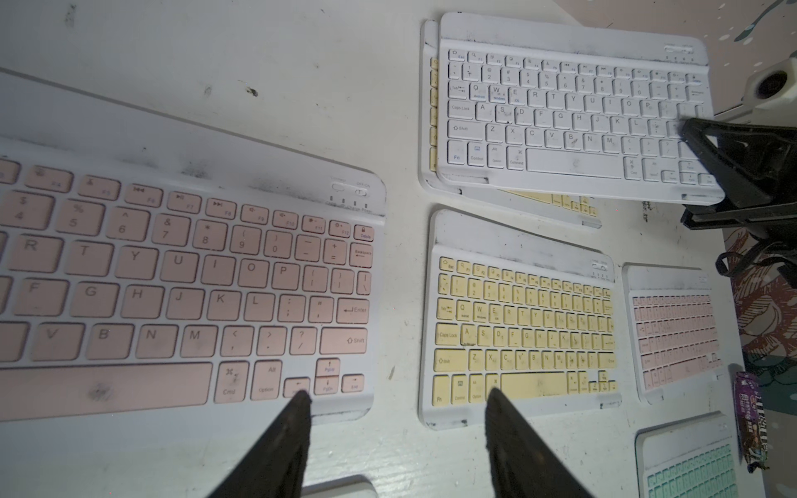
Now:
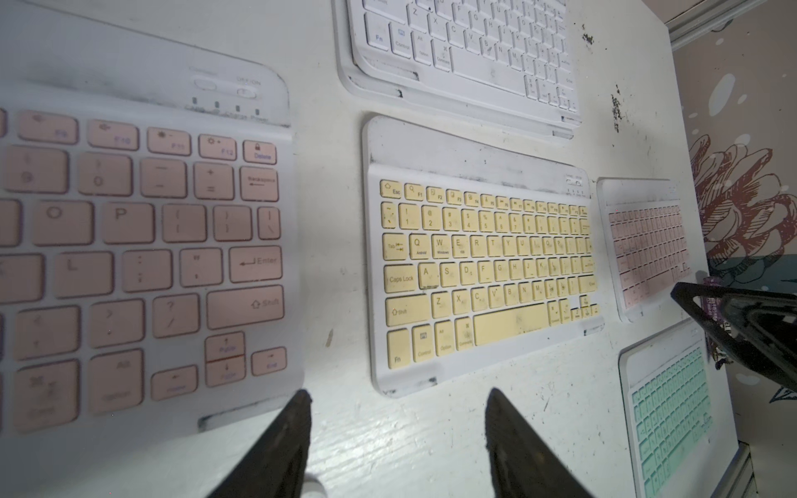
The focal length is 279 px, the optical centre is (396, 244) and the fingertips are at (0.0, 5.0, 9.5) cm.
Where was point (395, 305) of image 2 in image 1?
[441, 355]
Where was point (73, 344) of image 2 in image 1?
[248, 351]
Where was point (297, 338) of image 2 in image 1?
[371, 370]
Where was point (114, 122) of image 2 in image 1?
[287, 212]
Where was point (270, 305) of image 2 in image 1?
[358, 342]
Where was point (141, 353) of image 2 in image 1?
[281, 363]
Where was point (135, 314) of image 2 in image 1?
[282, 337]
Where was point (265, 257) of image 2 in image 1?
[359, 307]
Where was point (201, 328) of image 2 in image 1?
[315, 352]
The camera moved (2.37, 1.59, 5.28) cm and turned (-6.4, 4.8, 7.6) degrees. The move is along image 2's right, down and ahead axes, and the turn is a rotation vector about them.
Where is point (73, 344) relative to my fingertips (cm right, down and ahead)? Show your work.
Match in image 1: (248, 351)
Lens distortion: small
Corrected for the turn = (248, 351) rotated by (6.4, -4.8, -7.6) degrees = (237, 341)
Disparity in x = 237 − 73 = 164 px
Pixels from centre = 237 − 396 = -159 px
Depth = (focal length × move right − pixels from centre × move ahead) ÷ disparity = (279 × 2.37 − (-159) × 5.28) ÷ 164 = (661.23 − (-839.52)) ÷ 164 = 1500.75 ÷ 164 = 9.2 cm
Right of the camera ≈ -10.8 cm
Down from the camera ≈ 3.1 cm
From the fingertips = (right, down, depth) − fingertips = (-10.8, 3.1, 9.2) − (0.0, 5.0, 9.5) = (-10.8, -1.9, -0.3) cm
If I closed now, would that point be between the fingertips? no
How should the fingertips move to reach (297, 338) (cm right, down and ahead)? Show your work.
Match in image 1: (371, 370)
Lens distortion: small
Corrected for the turn = (371, 370) rotated by (6.4, -4.8, -7.6) degrees = (363, 339)
Disparity in x = 363 − 297 = 66 px
Pixels from centre = 363 − 396 = -33 px
Depth = (focal length × move right − pixels from centre × move ahead) ÷ disparity = (279 × 2.37 − (-33) × 5.28) ÷ 66 = (661.23 − (-174.24)) ÷ 66 = 835.47 ÷ 66 = 12.7 cm
Right of the camera ≈ -4.5 cm
Down from the camera ≈ 4.0 cm
From the fingertips = (right, down, depth) − fingertips = (-4.5, 4.0, 12.7) − (0.0, 5.0, 9.5) = (-4.5, -1.0, 3.2) cm
If I closed now, would that point be between the fingertips? no
